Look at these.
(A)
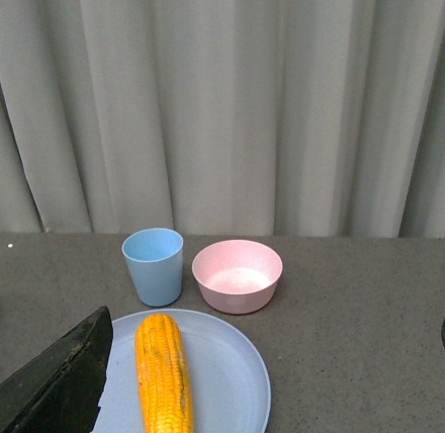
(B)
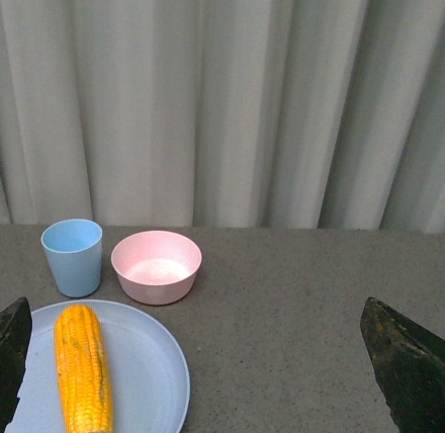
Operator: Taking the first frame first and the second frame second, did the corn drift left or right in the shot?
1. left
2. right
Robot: 1
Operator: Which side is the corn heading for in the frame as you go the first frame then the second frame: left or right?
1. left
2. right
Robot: 1
